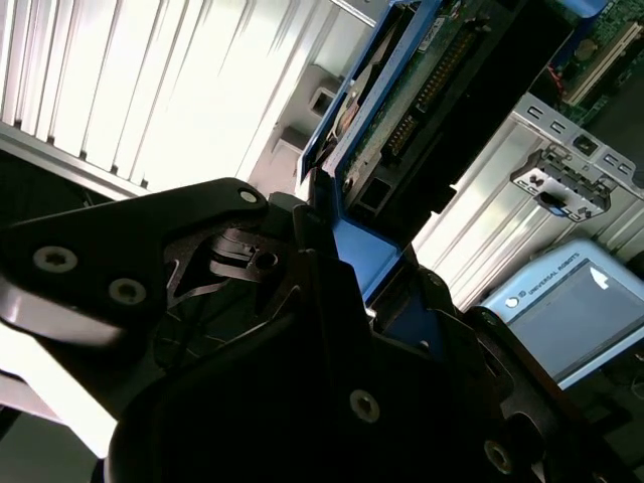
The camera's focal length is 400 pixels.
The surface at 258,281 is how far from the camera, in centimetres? 11.0 cm
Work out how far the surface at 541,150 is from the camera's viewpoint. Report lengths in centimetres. 34.8 cm
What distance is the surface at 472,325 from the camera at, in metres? 0.122 m
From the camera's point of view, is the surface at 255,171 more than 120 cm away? No
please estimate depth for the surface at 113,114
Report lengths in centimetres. 46.8 cm
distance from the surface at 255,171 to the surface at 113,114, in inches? 7.0 in
